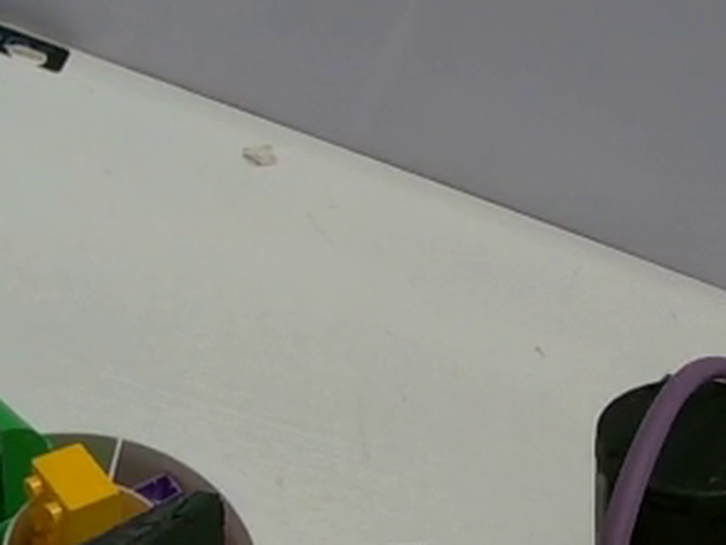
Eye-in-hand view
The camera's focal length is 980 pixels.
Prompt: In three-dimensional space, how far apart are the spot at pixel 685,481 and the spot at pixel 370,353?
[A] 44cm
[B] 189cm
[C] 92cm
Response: A

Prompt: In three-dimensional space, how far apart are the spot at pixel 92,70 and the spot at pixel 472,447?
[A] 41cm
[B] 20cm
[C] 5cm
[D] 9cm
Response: A

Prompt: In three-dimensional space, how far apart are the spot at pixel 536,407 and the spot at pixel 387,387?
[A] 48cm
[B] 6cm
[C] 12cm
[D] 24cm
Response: C

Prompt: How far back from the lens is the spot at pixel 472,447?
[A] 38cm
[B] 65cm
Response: B

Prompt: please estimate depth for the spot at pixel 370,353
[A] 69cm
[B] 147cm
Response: A

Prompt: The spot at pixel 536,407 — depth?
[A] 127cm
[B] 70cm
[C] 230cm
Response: B

